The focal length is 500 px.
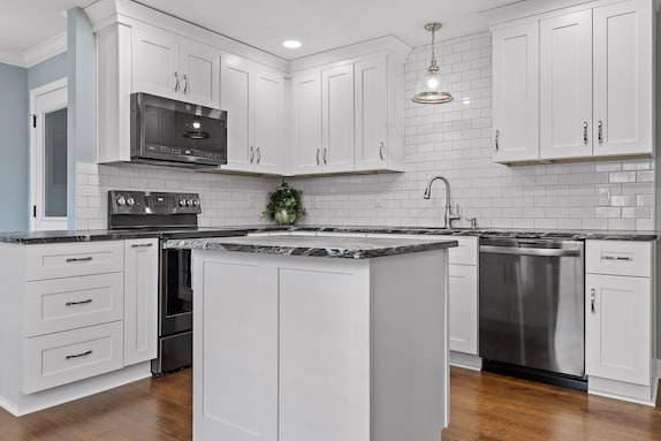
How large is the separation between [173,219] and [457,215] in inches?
94.2

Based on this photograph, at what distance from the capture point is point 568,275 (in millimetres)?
3040

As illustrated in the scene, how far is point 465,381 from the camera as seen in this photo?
10.6ft

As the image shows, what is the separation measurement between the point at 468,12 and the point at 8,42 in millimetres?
3875

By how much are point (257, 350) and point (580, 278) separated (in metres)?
2.05

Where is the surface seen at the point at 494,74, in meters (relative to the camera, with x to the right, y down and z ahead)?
(1.21, -1.08, 3.66)

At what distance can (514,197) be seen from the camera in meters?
3.92

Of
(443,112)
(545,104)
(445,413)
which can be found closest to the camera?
(445,413)

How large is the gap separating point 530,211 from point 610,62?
117cm

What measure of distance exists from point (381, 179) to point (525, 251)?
1774mm

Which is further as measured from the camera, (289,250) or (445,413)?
(445,413)

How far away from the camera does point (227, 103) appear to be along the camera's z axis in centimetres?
425

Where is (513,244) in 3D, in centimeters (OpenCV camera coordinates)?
(118, 16, 323)

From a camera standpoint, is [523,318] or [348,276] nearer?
[348,276]

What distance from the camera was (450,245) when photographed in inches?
83.8

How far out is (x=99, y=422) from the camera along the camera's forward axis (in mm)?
2568

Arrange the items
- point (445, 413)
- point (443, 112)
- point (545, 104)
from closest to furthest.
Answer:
point (445, 413)
point (545, 104)
point (443, 112)

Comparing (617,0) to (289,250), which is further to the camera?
(617,0)

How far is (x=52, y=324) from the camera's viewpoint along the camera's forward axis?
2.75 meters

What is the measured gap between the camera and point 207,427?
2.20m

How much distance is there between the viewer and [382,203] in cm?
466

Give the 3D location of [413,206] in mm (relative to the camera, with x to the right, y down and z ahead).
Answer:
(750, -125, 4473)

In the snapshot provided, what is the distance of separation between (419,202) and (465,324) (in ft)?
4.32
